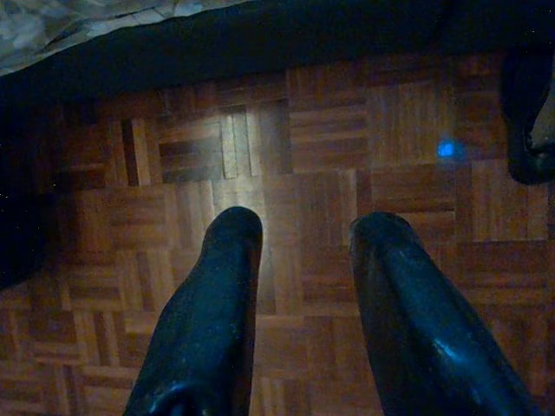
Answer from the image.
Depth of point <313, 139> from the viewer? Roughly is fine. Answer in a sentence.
That's 61cm.
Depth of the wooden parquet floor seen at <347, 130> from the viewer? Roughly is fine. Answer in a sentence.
That's 60cm.
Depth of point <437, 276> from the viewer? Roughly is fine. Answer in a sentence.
That's 7cm.
